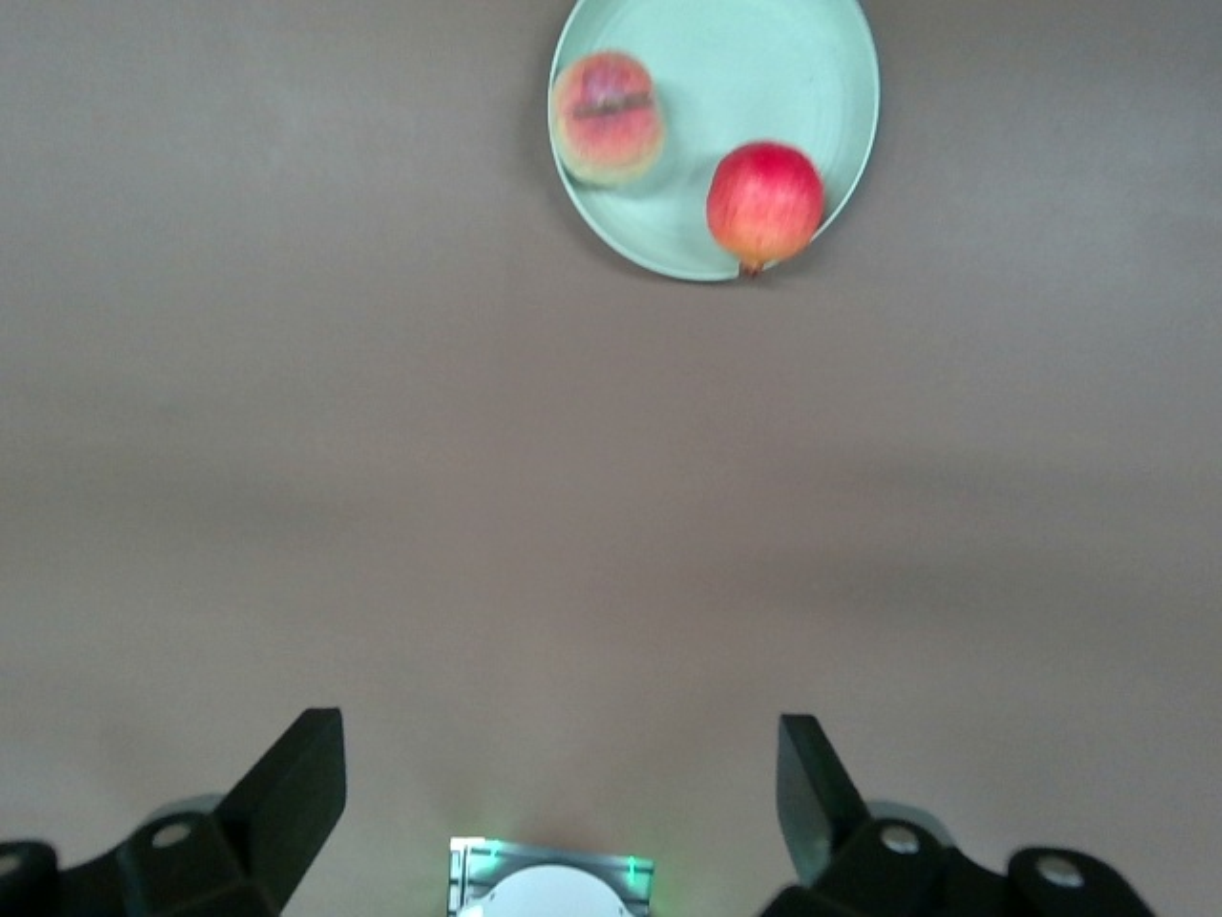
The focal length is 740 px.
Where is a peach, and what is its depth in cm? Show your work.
Position in the image: (608, 128)
Opposite edges: (552, 132), (657, 105)
Span in pixels = √((657 − 552)² + (132 − 105)²) = 108 px
Real span ≈ 7.3 cm
Distance = focal length × real span ÷ span in pixels = 740 × 7.3 ÷ 108 = 50.0 cm
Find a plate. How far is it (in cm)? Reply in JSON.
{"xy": [745, 71], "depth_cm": 52.0}
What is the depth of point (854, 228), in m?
0.547
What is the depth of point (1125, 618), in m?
0.622
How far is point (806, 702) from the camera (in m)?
0.653
